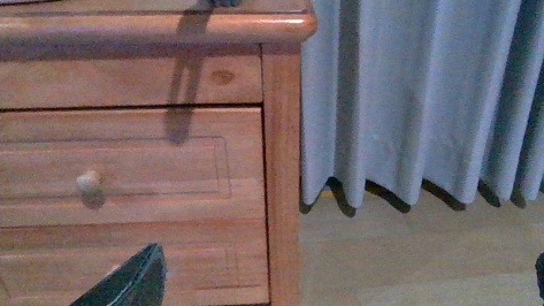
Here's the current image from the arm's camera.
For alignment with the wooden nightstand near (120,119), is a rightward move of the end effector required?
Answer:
no
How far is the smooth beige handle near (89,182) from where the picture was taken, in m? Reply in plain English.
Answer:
0.474 meters or so.
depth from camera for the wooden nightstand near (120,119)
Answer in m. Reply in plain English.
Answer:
It's roughly 0.462 meters from the lens.
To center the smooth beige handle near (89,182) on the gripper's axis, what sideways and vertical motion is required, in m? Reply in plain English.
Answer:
Go 0.239 meters left and 0.188 meters down.
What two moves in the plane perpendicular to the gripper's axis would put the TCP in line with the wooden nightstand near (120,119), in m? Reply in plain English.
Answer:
Move the gripper 0.201 meters left and 0.126 meters down.
